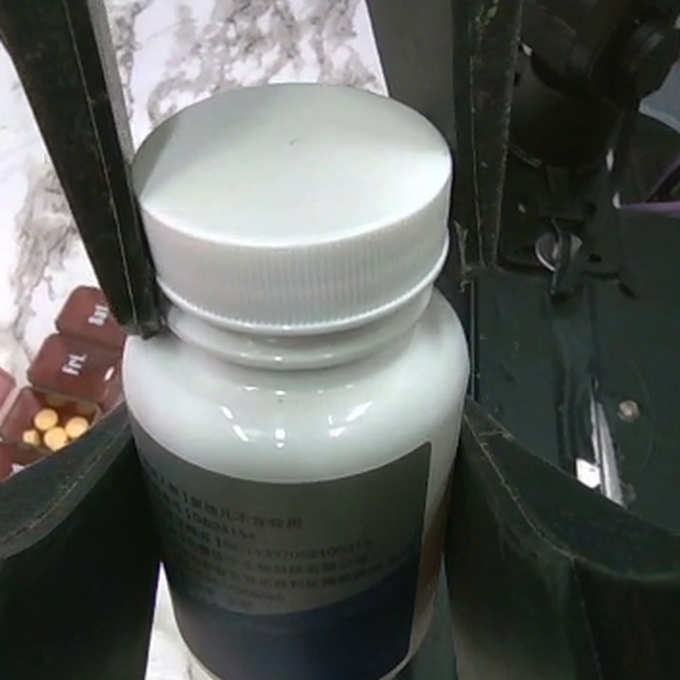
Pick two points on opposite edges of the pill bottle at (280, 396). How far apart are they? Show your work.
Real size ≈ 4.5 cm
Endpoints: (126, 396), (463, 396)
Size in the image = 463 − 126 = 337 px
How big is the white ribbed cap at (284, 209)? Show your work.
Real size ≈ 3.4 cm
Endpoints: (143, 209), (447, 209)
Size in the image = 447 − 143 = 304 px
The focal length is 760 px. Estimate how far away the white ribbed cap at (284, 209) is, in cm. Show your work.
Depth = focal length × real size ÷ size in the image = 760 × 3.4 ÷ 304 = 8.5 cm
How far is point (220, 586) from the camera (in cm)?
10.8
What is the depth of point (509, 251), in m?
0.426
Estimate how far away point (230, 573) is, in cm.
10.5
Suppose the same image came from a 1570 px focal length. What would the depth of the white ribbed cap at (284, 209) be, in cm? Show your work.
Depth = focal length × real size ÷ size in the image = 1570 × 3.4 ÷ 304 = 17.6 cm
